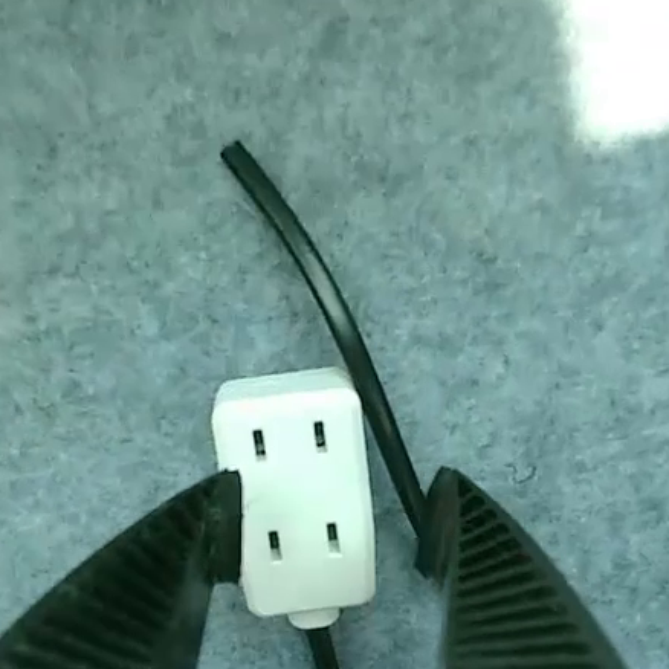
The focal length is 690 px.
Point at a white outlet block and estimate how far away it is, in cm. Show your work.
Location: (289, 442)
Edge pixels: (281, 374), (315, 627)
Apparent span = sqrt((315 - 281)^2 + (627 - 374)^2) = 255 px
Physical span: about 5.7 cm
Distance = focal length * physical span / apparent span = 690 * 5.7 / 255 = 15.4 cm
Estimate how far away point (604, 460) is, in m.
0.17
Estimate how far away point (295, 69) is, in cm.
15.1
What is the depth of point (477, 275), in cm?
16.0
